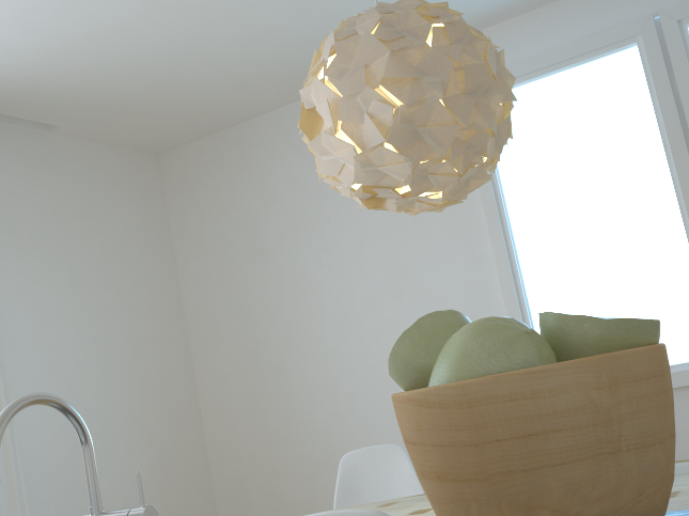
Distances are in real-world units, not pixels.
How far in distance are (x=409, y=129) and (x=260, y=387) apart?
283 centimetres

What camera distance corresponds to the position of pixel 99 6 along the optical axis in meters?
3.51

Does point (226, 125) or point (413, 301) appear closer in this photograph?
point (413, 301)

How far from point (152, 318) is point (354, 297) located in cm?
114

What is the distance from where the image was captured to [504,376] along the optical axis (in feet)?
2.05

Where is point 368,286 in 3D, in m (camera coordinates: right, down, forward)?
(0.12, 0.15, 4.80)

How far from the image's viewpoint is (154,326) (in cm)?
511

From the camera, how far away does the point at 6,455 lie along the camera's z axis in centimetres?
398

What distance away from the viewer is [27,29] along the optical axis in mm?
3571

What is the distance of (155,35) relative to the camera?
12.7 feet

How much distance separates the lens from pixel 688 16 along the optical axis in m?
4.06

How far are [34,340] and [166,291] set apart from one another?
1.04m

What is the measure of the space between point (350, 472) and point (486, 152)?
5.59ft

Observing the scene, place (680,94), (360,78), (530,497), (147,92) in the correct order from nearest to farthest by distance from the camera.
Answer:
(530,497) → (360,78) → (680,94) → (147,92)

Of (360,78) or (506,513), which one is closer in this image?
(506,513)

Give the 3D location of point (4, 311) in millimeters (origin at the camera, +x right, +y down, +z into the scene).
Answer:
(-1545, 243, 4241)

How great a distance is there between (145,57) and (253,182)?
49.2 inches

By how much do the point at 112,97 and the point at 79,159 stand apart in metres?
0.59

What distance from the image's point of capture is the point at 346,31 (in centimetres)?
267

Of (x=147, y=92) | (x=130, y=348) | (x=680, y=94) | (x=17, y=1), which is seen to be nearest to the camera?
(x=17, y=1)

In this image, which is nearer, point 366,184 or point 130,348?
point 366,184

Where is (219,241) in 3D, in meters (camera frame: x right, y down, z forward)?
(-0.70, -0.09, 5.26)

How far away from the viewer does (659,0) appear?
13.7 feet
